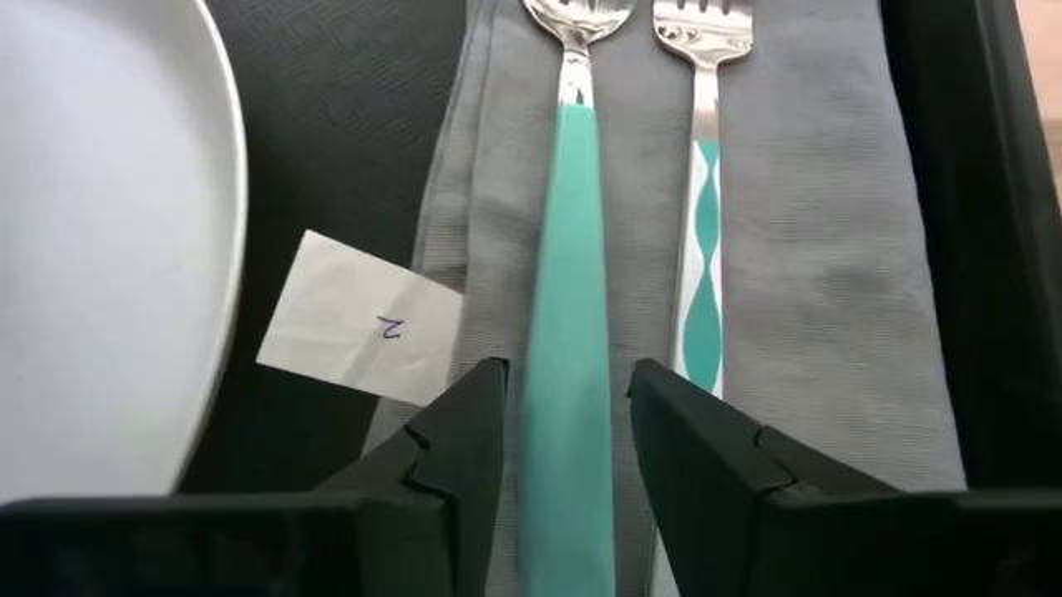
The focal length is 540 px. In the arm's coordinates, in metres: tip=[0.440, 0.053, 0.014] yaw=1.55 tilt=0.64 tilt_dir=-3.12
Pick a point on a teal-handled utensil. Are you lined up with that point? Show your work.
Teal-handled utensil: at (565, 299)
Where the gripper would land if it went straight down: (578, 390)
Gap right in the picture ≈ -0.002 m
Gap up in the picture ≈ 0.020 m
Picture right, in the arm's axes = (cos(yaw), sin(yaw)) = (cos(1.55), sin(1.55)) = (0.021, 1.000)
Picture up, in the arm's axes = (-sin(yaw), cos(yaw)) = (-1.000, 0.021)
Move = gap right × picture right + gap up × picture up = -0.002 × (0.021, 1.000) + 0.020 × (-1.000, 0.021) = (-0.020, -0.002) m
Goal = tip + move = (0.440, 0.053) + (-0.020, -0.002) = (0.420, 0.051) m
Length of the move = √((-0.020)² + (-0.002)²) = 0.02010 m
Lined up (within 0.02 m)? 0.02010 ≥ 0.02, so no
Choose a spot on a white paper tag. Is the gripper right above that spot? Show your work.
White paper tag: at (357, 317)
Where the gripper would land if it went straight down: (578, 390)
Gap right in the picture ≈ -0.044 m
Gap up in the picture ≈ 0.013 m
Picture right, in the arm's axes = (cos(yaw), sin(yaw)) = (cos(1.55), sin(1.55)) = (0.021, 1.000)
Picture up, in the arm's axes = (-sin(yaw), cos(yaw)) = (-1.000, 0.021)
Move = gap right × picture right + gap up × picture up = -0.044 × (0.021, 1.000) + 0.013 × (-1.000, 0.021) = (-0.014, -0.044) m
Goal = tip + move = (0.440, 0.053) + (-0.014, -0.044) = (0.426, 0.009) m
Length of the move = √((-0.014)² + (-0.044)²) = 0.046 m
Lined up (within 0.02 m)? 0.046 ≥ 0.02, so no
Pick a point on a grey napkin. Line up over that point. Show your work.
Grey napkin: at (830, 249)
Where the gripper would land if it went straight down: (578, 390)
Gap right in the picture ≈ 0.064 m
Gap up in the picture ≈ 0.035 m
Picture right, in the arm's axes = (cos(yaw), sin(yaw)) = (cos(1.55), sin(1.55)) = (0.021, 1.000)
Picture up, in the arm's axes = (-sin(yaw), cos(yaw)) = (-1.000, 0.021)
Move = gap right × picture right + gap up × picture up = 0.064 × (0.021, 1.000) + 0.035 × (-1.000, 0.021) = (-0.034, 0.065) m
Goal = tip + move = (0.440, 0.053) + (-0.034, 0.065) = (0.406, 0.118) m
Length of the move = √((-0.034)² + 0.065²) = 0.073 m
Lined up already (within 0.02 m)? 0.073 ≥ 0.02, so no
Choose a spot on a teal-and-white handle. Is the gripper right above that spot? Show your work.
Teal-and-white handle: at (699, 317)
Where the gripper would land if it went straight down: (578, 390)
Gap right in the picture ≈ 0.029 m
Gap up in the picture ≈ 0.018 m
Picture right, in the arm's axes = (cos(yaw), sin(yaw)) = (cos(1.55), sin(1.55)) = (0.021, 1.000)
Picture up, in the arm's axes = (-sin(yaw), cos(yaw)) = (-1.000, 0.021)
Move = gap right × picture right + gap up × picture up = 0.029 × (0.021, 1.000) + 0.018 × (-1.000, 0.021) = (-0.017, 0.029) m
Goal = tip + move = (0.440, 0.053) + (-0.017, 0.029) = (0.423, 0.082) m
Length of the move = √((-0.017)² + 0.029²) = 0.034 m
Lined up (within 0.02 m)? 0.034 ≥ 0.02, so no
